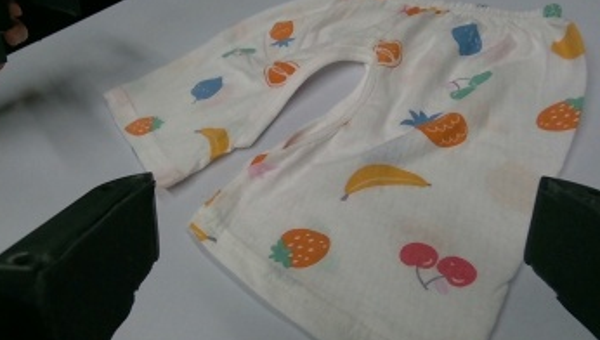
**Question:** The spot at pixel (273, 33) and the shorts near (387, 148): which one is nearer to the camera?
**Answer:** The shorts near (387, 148).

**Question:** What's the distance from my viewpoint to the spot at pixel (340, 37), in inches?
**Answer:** 11.5 inches.

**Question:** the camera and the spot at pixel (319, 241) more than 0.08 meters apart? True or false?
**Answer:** True.

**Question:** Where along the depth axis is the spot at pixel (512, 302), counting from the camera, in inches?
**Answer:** 6.1 inches.

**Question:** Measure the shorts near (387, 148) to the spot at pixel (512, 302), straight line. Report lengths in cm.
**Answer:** 9.8 centimeters.

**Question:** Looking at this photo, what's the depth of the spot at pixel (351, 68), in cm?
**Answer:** 29.1 centimeters.

